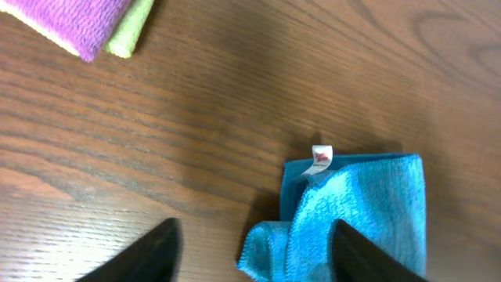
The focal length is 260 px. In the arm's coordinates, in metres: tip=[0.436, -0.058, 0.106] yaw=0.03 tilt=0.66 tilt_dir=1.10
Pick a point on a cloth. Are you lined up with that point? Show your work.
Cloth: at (360, 211)
Spot straight below the gripper: (201, 198)
Error right in the image ≈ 0.125 m
Error up in the image ≈ -0.011 m
Image right, in the arm's axes = (cos(yaw), sin(yaw)) = (cos(0.03), sin(0.03)) = (1.000, 0.030)
Image up, in the arm's axes = (-sin(yaw), cos(yaw)) = (-0.030, 1.000)
Move = error right * image right + error up * image up = 0.125 * (1.000, 0.030) + (-0.011) * (-0.030, 1.000) = (0.125, -0.007) m
Target = tip + move = (0.436, -0.058) + (0.125, -0.007) = (0.561, -0.065) m
Distance to move = sqrt(0.125^2 + (-0.007)^2) = 0.125 m
Lined up (within 0.02 m)? 0.125 >= 0.02, so no
